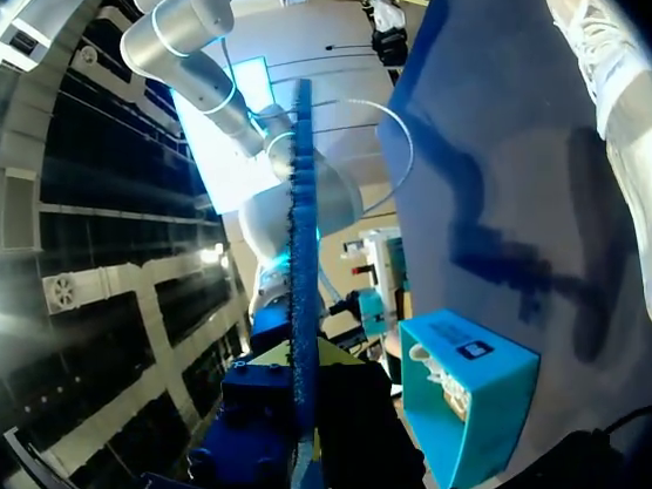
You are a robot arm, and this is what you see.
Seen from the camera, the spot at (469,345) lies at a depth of 0.37 m.
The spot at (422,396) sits 0.58 m from the camera.
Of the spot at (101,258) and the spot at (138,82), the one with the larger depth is the spot at (138,82).
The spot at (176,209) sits 4.73 m from the camera.
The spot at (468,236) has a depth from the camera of 0.45 m.
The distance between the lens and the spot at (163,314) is 4.00 m.
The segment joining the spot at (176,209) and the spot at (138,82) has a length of 3.24 m.
